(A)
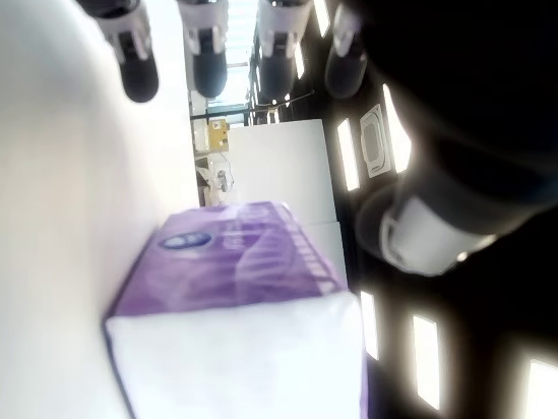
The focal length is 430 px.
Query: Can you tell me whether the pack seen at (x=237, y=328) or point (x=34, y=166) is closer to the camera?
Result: point (x=34, y=166)
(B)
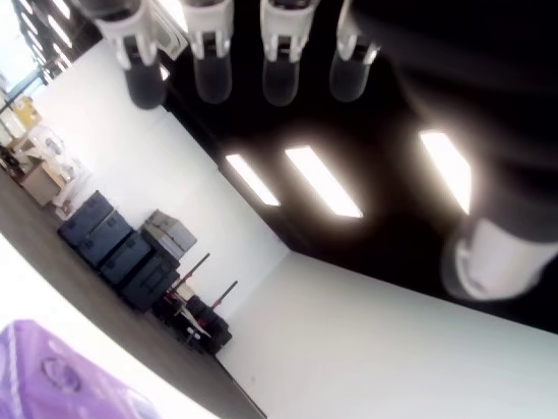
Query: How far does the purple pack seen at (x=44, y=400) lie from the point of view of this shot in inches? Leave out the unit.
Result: 4.3
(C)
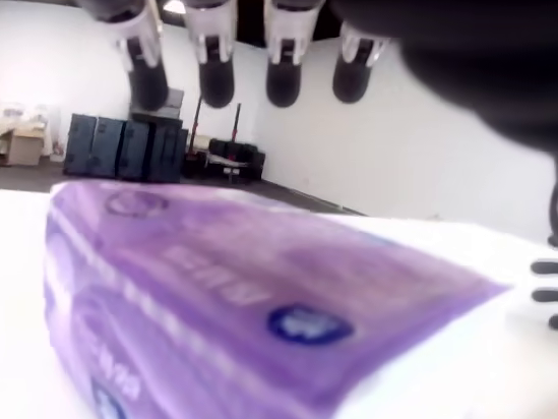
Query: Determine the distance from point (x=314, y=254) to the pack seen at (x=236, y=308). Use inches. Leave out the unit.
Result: 1.3
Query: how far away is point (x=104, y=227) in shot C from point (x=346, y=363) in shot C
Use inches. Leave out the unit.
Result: 2.8
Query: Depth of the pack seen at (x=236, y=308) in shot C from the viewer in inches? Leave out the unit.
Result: 2.5
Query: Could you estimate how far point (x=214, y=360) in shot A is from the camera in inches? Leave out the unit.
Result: 3.8
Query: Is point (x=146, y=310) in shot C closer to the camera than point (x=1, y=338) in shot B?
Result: Yes.
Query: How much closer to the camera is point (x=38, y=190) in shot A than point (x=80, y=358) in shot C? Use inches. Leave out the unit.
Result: 1.3
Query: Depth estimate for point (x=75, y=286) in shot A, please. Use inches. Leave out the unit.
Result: 3.3
